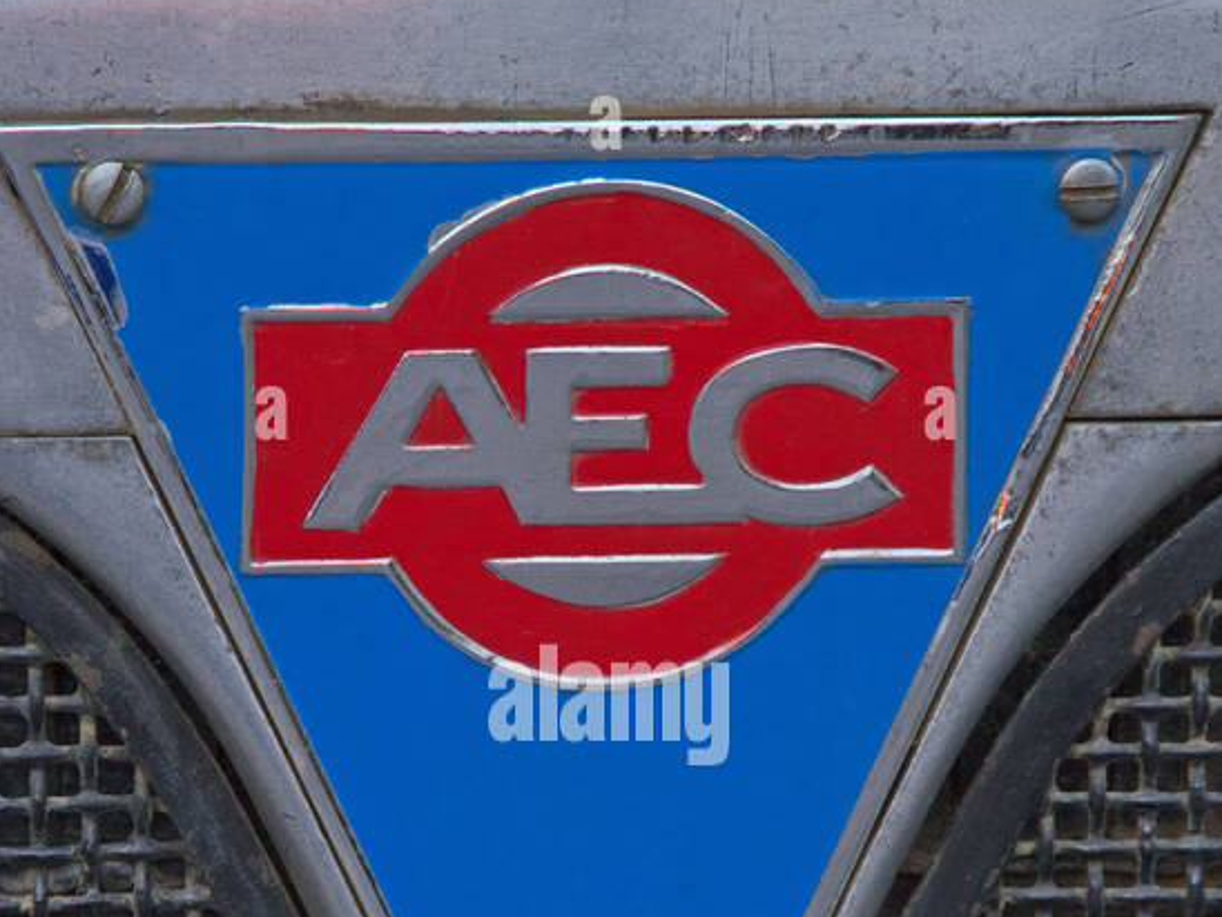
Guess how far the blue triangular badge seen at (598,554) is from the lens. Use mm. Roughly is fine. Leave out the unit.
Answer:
712
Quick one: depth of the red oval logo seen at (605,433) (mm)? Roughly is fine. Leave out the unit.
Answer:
707
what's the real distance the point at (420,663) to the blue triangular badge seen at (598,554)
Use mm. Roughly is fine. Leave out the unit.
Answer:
31
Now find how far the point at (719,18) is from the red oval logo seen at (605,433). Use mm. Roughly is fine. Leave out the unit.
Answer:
59
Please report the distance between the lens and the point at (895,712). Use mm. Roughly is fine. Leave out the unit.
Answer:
729
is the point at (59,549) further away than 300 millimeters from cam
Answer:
yes
